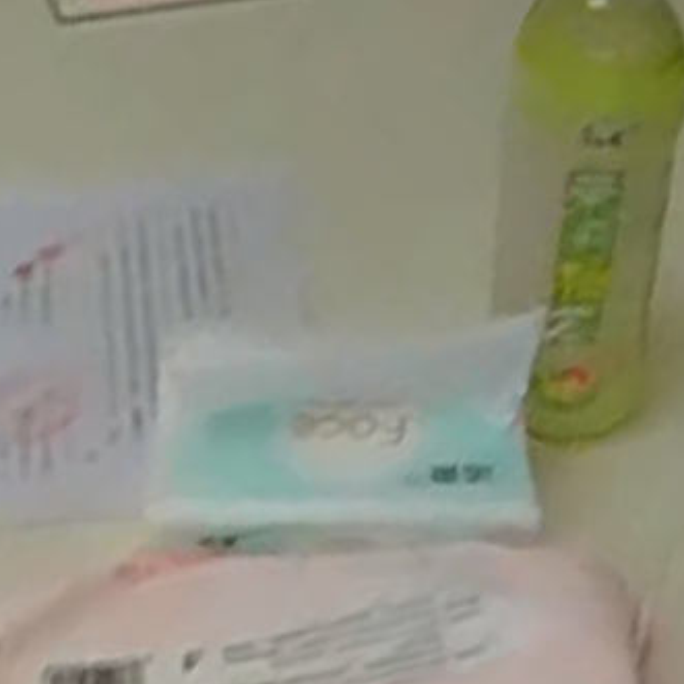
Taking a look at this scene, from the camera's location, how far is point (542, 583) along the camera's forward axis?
0.525 meters

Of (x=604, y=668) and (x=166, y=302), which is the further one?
(x=166, y=302)

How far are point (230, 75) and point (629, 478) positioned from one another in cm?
35.6

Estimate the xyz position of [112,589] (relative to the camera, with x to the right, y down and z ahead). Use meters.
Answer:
(-0.074, 0.080, 0.538)

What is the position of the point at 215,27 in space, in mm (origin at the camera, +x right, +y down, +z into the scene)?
(-64, -161, 865)

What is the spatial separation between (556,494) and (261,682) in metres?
0.176

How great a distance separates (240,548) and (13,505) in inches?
4.44

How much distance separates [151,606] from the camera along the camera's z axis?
535mm

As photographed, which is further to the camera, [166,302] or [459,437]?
[166,302]

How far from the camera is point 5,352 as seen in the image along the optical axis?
0.685 metres

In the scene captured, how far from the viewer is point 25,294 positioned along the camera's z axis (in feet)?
2.325

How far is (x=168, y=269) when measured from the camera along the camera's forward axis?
69.9 cm

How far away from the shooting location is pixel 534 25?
1.819 ft

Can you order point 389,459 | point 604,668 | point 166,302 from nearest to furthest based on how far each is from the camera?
point 604,668, point 389,459, point 166,302

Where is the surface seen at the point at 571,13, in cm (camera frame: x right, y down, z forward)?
(7.4, -10.6, 53.5)

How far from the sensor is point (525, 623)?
51.4 cm

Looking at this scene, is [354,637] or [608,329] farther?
[608,329]

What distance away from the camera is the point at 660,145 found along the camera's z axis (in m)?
0.548

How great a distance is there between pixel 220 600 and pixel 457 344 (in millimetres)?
127

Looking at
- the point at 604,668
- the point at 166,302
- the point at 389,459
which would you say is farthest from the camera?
the point at 166,302

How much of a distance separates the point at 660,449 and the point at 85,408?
0.746 ft

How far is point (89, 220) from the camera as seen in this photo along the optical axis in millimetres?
733

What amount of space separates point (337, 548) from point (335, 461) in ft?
0.111
